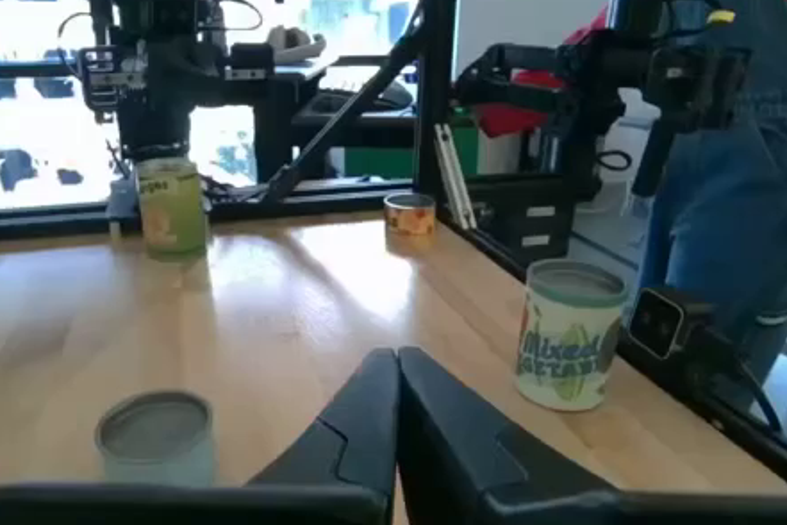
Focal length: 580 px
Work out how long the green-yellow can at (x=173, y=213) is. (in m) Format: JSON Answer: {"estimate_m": 0.106}
